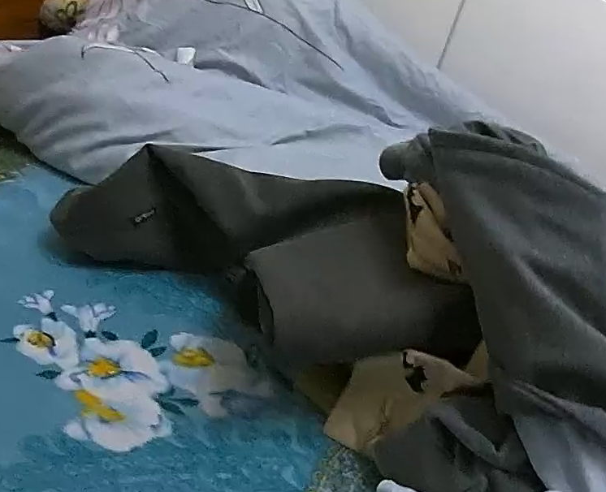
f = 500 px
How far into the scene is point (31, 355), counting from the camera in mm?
~368 mm
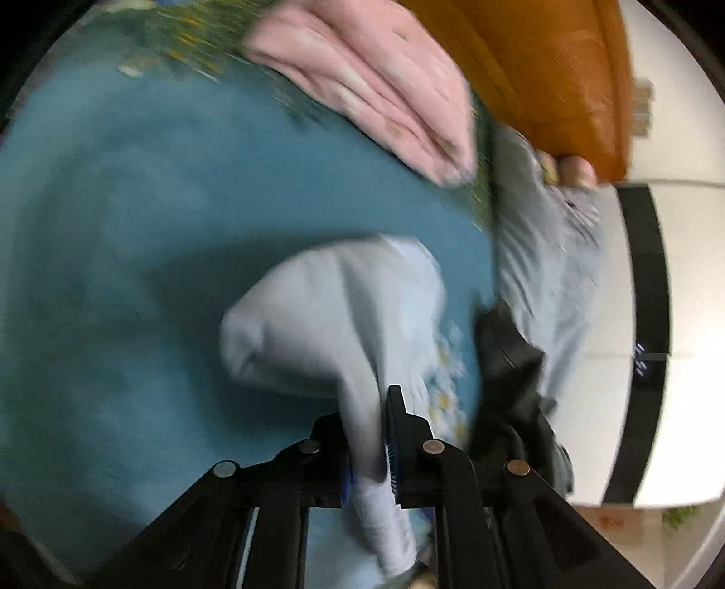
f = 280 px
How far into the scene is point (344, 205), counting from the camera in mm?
~195 mm
